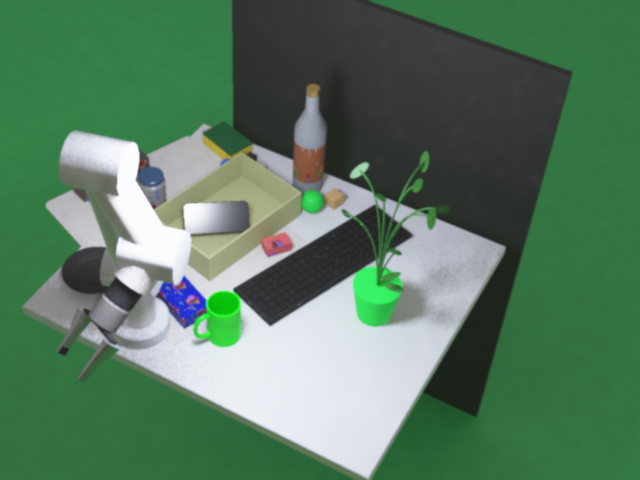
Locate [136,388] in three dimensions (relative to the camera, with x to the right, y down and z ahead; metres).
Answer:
(-0.566, 0.458, 3.290)

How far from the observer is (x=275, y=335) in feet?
7.58

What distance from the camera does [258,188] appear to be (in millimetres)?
2617

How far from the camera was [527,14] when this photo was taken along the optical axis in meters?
4.80

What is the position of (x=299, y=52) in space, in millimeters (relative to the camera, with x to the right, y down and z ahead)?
(-52, -471, 2682)

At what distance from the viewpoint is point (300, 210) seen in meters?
2.55

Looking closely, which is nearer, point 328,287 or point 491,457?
point 328,287

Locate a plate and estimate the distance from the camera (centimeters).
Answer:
[84, 270], 240.2 centimeters

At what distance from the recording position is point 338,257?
8.046 ft

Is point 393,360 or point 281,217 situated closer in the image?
point 393,360

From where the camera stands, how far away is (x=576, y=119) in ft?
14.13

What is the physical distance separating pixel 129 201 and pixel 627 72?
322.3 cm

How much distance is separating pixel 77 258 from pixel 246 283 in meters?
0.39

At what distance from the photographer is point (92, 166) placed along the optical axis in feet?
5.91

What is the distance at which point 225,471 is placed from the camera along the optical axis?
3.10 m

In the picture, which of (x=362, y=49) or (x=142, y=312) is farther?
(x=362, y=49)

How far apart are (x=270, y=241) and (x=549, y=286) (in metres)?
1.52

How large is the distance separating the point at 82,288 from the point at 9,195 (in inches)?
63.85
